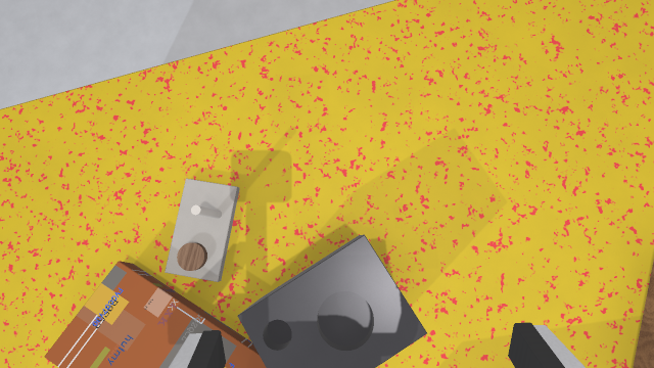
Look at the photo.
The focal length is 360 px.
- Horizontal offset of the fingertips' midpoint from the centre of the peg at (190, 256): 13.2 centimeters
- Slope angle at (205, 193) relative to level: 0°
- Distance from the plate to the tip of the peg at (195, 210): 4.7 centimeters
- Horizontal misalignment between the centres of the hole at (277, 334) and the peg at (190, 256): 9.4 centimeters
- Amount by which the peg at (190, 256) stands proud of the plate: 0.7 centimeters
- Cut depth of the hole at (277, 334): 1.4 centimeters
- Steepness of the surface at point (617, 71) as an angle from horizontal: 0°
